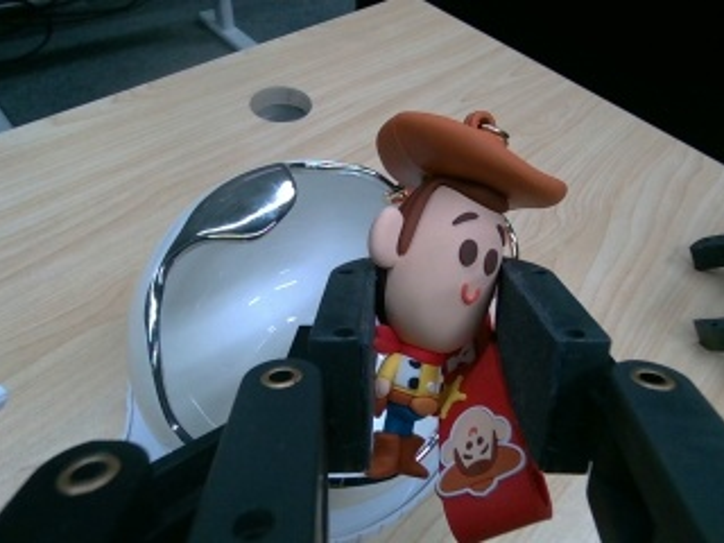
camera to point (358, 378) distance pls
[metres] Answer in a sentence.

In camera coordinates, point (358, 378) has a depth of 0.076 m.

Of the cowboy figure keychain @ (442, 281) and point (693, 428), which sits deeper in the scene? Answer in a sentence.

Ranking the cowboy figure keychain @ (442, 281) and point (693, 428) by depth, the farther comes out as the cowboy figure keychain @ (442, 281).

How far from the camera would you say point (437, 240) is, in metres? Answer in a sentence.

The range from the camera to point (437, 240) is 0.105 m.

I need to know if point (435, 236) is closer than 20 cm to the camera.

Yes.

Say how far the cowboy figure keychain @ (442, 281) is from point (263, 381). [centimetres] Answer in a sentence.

The 3D distance between the cowboy figure keychain @ (442, 281) and point (263, 381) comes to 4.6 cm.

